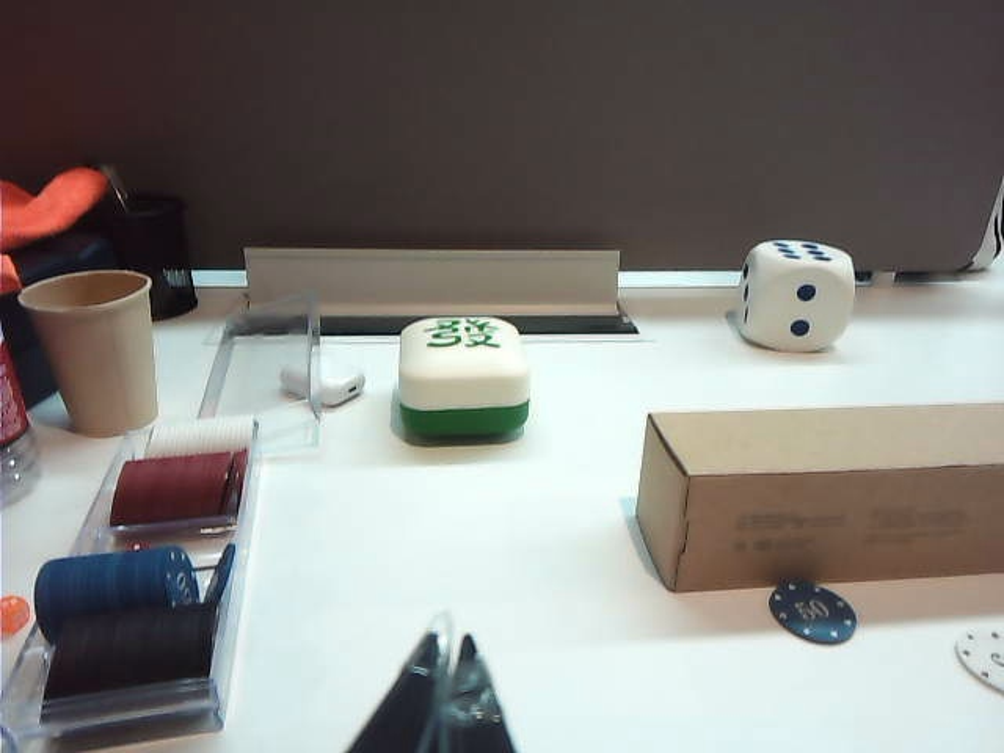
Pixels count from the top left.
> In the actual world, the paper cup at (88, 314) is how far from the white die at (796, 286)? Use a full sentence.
The estimated distance from the white die at (796, 286) to the paper cup at (88, 314) is 0.525 m.
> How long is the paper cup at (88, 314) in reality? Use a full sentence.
Based on the photo, the length of the paper cup at (88, 314) is estimated at 0.107 m.
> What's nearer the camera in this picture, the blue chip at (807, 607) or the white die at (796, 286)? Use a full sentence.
Out of the blue chip at (807, 607) and the white die at (796, 286), closest to the camera is the blue chip.
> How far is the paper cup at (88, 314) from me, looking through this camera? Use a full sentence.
The depth of the paper cup at (88, 314) is 0.428 m.
